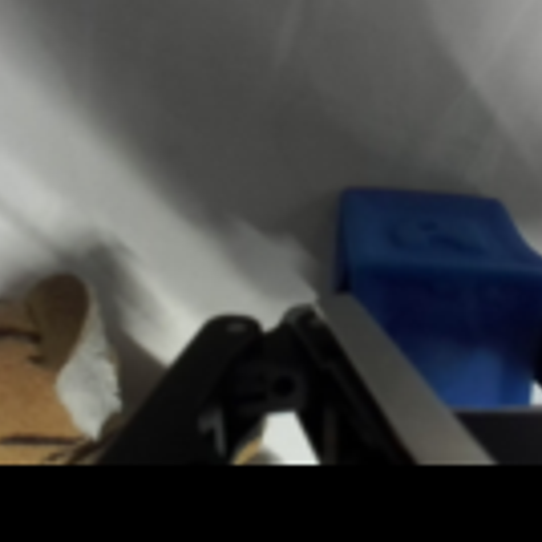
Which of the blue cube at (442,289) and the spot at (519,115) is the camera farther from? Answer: spot at (519,115)
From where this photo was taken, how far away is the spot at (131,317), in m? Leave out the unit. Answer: 0.189
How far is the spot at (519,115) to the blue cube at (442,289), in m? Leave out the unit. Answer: 0.070
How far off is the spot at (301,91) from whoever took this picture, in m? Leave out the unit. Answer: 0.146
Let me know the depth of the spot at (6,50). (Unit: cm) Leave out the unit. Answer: 14.8
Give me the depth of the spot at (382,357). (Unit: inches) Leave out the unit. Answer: 3.6
